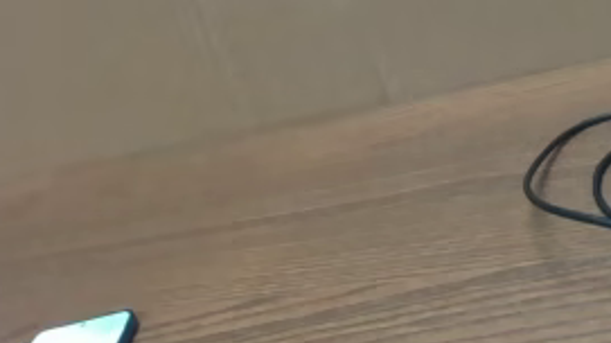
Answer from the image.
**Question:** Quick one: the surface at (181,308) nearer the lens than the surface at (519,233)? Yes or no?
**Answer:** No.

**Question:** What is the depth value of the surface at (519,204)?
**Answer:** 17.7 inches.

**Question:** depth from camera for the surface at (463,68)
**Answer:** 24.5 inches.

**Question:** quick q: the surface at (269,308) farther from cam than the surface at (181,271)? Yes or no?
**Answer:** No.

